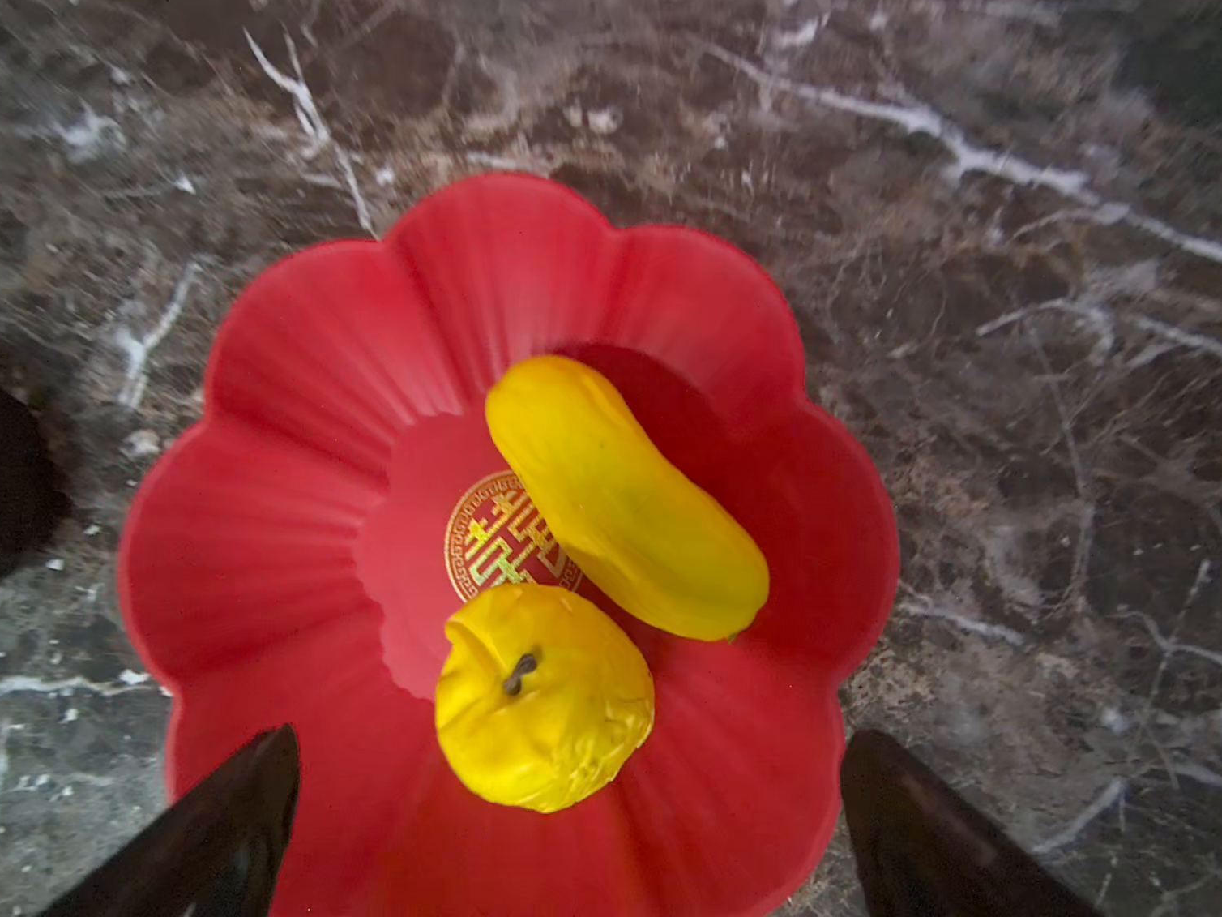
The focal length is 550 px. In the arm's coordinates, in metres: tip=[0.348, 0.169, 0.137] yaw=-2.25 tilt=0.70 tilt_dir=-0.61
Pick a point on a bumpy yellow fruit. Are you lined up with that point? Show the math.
Bumpy yellow fruit: pixel (548, 682)
Going straight down, the gripper lands at: (575, 680)
Gap right in the image ~ -0.008 m
Gap up in the image ~ 0.000 m
Image right, in the arm's axes = (cos(yaw), sin(yaw)) = (cos(-2.25), sin(-2.25)) = (-0.628, -0.778)
Image up, in the arm's axes = (-sin(yaw), cos(yaw)) = (0.778, -0.628)
Move = gap right * image right + gap up * image up = -0.008 * (-0.628, -0.778) + 0.000 * (0.778, -0.628) = (0.005, 0.006) m
New position = tip + move = (0.348, 0.169) + (0.005, 0.006) = (0.353, 0.175) m
Length of the move = sqrt(0.005**2 + 0.006**2) = 0.008 m
Lined up (within 0.02 m)? 0.008 < 0.02, so yes
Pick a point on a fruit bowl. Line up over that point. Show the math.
Fruit bowl: pixel (331, 509)
Going straight down, the gripper lands at: (575, 680)
Gap right in the image ~ -0.102 m
Gap up in the image ~ 0.055 m
Image right, in the arm's axes = (cos(yaw), sin(yaw)) = (cos(-2.25), sin(-2.25)) = (-0.628, -0.778)
Image up, in the arm's axes = (-sin(yaw), cos(yaw)) = (0.778, -0.628)
Move = gap right * image right + gap up * image up = -0.102 * (-0.628, -0.778) + 0.055 * (0.778, -0.628) = (0.107, 0.045) m
New position = tip + move = (0.348, 0.169) + (0.107, 0.045) = (0.455, 0.214) m
Length of the move = sqrt(0.107**2 + 0.045**2) = 0.116 m
Lined up before moving (within 0.02 m)? 0.116 >= 0.02, so no
